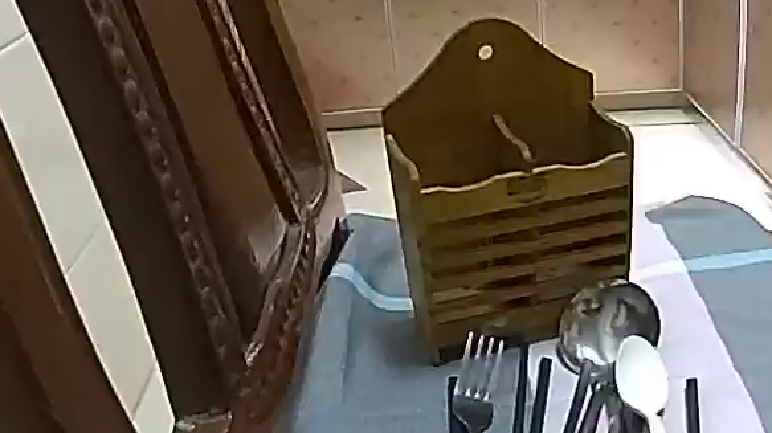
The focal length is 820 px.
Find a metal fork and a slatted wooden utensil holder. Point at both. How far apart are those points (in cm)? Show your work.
Metal fork: at (472, 427), depth ≈ 44.3 cm
Slatted wooden utensil holder: at (511, 212), depth ≈ 45.6 cm
Gap across the image ≈ 12.3 cm
Depth gap = 45.6 − 44.3 = 1.3 cm
Total distance = √(gap across the image² + depth gap²) = √(12.3² + 1.3²) = 12.4 cm
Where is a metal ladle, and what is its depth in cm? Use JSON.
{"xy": [612, 319], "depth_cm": 46.1}
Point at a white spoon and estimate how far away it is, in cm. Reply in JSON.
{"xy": [641, 380], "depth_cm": 42.2}
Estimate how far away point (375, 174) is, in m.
1.801
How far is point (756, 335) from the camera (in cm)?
45.5
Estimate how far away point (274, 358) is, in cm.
39.8
